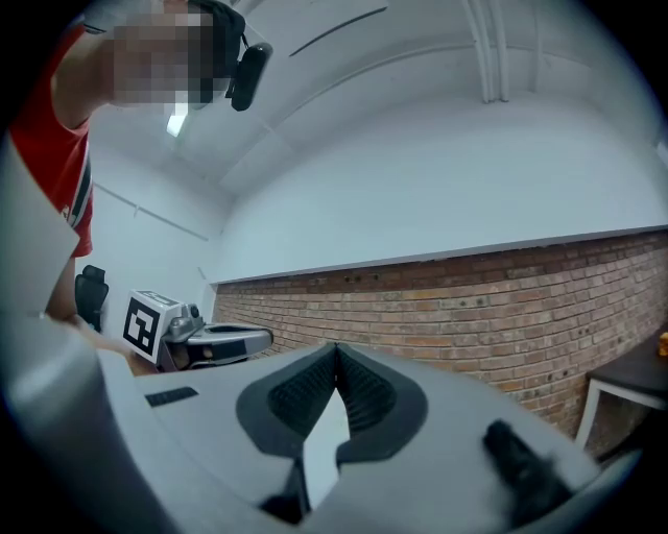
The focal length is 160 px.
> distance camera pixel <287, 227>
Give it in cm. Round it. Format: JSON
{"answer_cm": 131}
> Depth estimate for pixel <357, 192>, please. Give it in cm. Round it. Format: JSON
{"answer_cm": 103}
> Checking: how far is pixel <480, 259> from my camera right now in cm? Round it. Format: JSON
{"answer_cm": 64}
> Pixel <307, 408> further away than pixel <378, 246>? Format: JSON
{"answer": false}
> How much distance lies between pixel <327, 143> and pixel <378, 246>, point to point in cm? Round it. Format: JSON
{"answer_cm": 149}
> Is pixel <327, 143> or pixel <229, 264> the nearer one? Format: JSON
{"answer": "pixel <327, 143>"}
